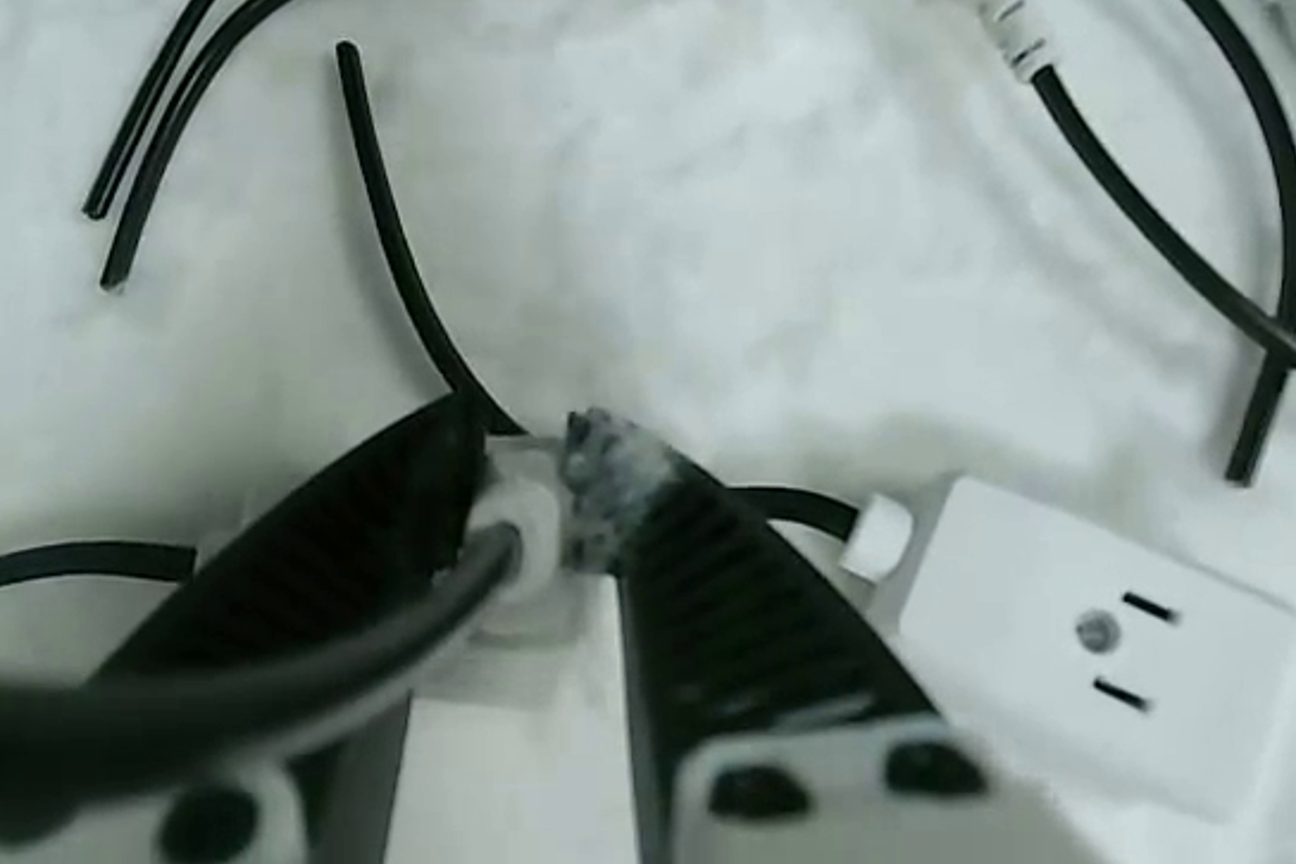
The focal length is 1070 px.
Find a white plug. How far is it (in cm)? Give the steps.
Pixel: (1125, 665)
Edges: (1039, 754), (1127, 541)
Span in the image = sqrt((1127 - 1039)^2 + (754 - 541)^2) = 230 px
Physical span: about 3.0 cm
Depth = focal length * physical span / span in the image = 1070 * 3.0 / 230 = 14.0 cm
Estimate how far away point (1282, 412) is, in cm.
16.6
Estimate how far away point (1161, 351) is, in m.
0.17
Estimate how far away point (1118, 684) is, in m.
0.14
